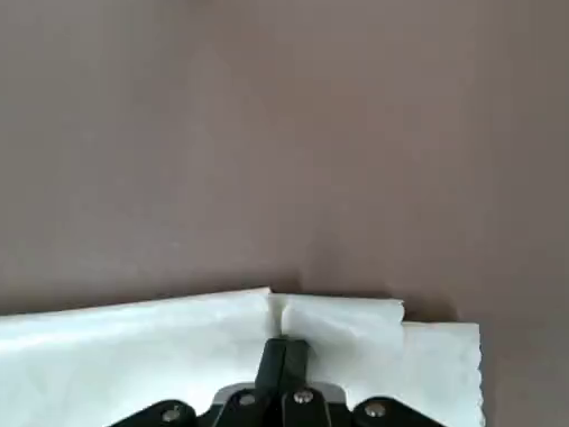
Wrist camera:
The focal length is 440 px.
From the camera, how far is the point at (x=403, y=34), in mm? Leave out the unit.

155

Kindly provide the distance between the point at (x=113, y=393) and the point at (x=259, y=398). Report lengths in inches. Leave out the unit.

3.1

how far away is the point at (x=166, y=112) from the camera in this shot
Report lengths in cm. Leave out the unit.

17.0

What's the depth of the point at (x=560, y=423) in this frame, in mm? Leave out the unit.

140

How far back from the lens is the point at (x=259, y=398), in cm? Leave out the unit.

11.0

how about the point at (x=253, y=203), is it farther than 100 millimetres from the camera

yes

